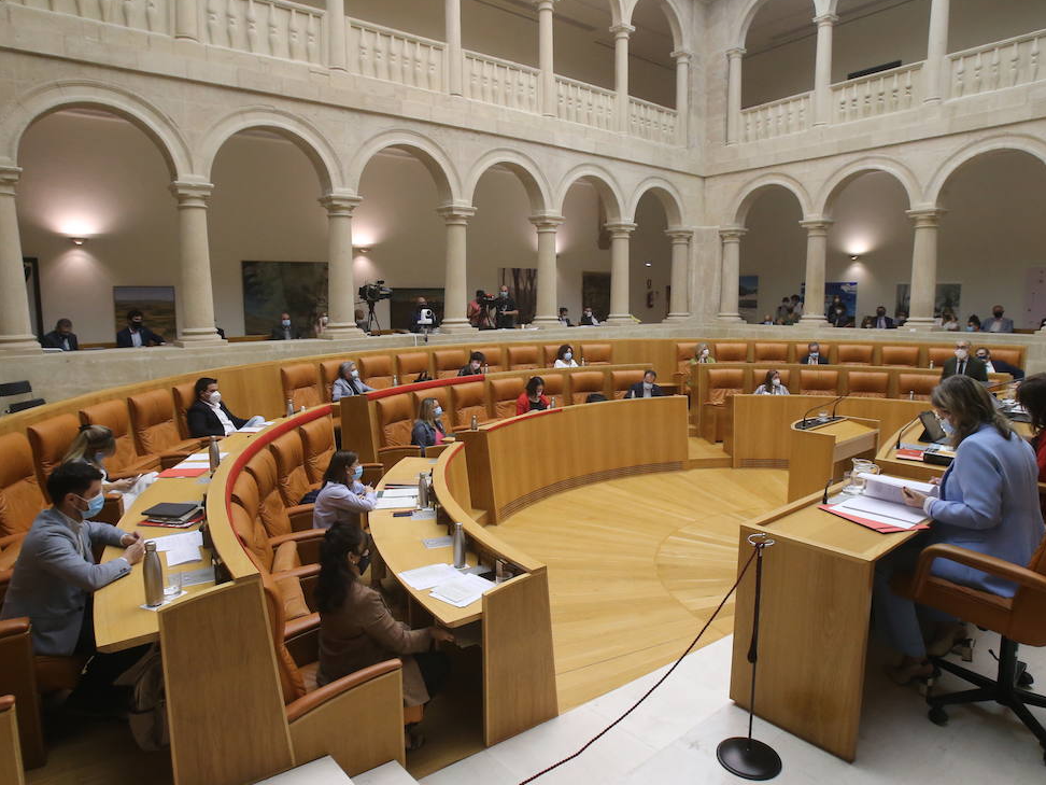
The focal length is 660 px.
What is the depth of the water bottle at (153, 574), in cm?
273.2
